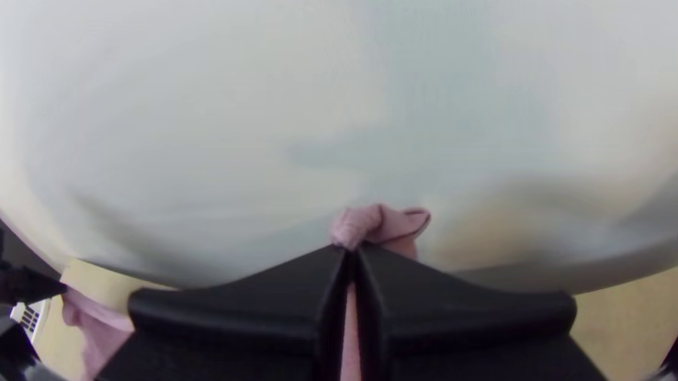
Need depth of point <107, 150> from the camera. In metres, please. 0.229 metres
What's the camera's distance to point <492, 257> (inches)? 10.0 inches
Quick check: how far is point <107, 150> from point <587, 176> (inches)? 15.5 inches
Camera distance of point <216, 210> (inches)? 10.4 inches
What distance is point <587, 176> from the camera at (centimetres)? 17.6 centimetres
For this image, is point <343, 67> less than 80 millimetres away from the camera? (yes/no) No
